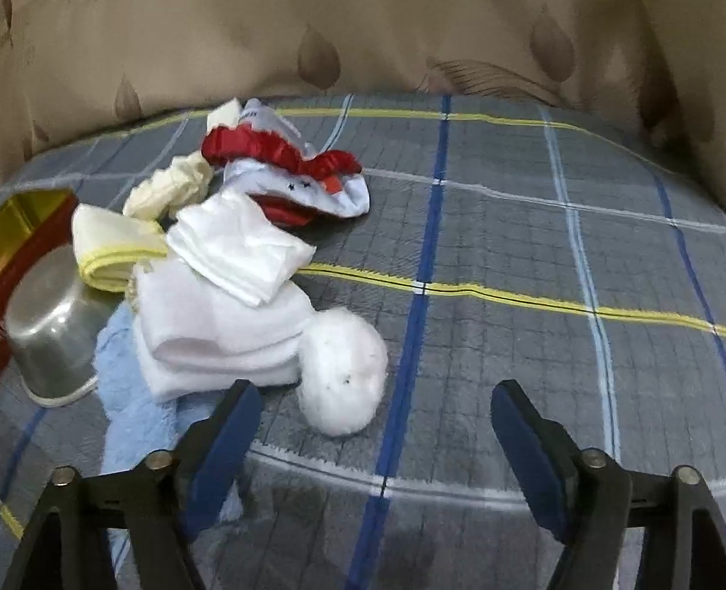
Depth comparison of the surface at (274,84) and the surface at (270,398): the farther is the surface at (274,84).
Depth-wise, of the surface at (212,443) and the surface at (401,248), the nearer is the surface at (212,443).
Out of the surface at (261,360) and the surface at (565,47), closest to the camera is the surface at (261,360).
